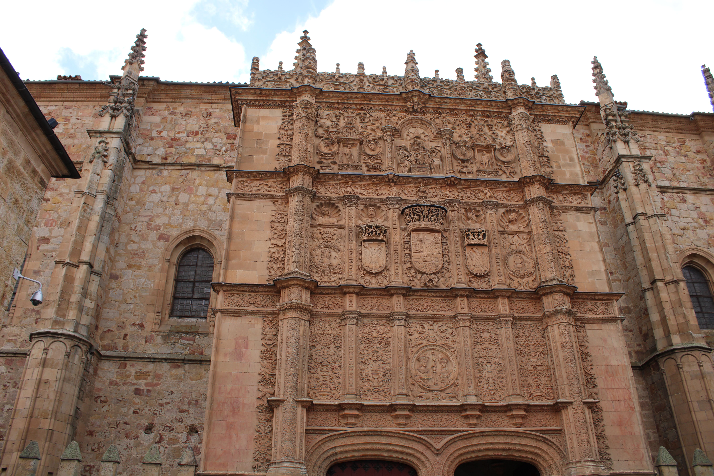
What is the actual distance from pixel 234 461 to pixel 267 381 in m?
1.69

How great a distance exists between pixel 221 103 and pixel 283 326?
9.74 m

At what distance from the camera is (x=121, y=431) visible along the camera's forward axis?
542 inches

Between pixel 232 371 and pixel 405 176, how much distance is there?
6499 millimetres

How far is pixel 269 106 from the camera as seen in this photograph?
15.6 m

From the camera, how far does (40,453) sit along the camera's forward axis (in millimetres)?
10938

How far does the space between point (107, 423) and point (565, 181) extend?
13491 mm

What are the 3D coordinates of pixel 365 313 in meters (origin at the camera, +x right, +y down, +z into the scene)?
(0.19, 1.72, 12.73)

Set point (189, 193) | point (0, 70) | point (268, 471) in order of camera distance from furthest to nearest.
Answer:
point (189, 193), point (268, 471), point (0, 70)

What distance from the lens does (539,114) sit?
16406 millimetres

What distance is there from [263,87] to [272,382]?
8352mm

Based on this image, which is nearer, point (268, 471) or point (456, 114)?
point (268, 471)

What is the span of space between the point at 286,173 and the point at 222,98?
6.15m

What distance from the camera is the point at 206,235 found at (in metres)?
16.4

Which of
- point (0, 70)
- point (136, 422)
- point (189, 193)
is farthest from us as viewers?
point (189, 193)

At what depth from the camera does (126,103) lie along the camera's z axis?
16625 mm

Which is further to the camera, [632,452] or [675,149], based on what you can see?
[675,149]

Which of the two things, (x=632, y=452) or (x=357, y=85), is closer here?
(x=632, y=452)

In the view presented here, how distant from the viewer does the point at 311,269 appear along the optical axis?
1319 centimetres

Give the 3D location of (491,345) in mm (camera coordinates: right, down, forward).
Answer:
(3067, 2450, 12727)

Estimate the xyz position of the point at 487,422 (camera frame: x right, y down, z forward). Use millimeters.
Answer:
(2780, 3919, 11852)

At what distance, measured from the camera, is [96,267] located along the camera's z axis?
1424cm

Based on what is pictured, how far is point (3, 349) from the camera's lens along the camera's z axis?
47.1 ft
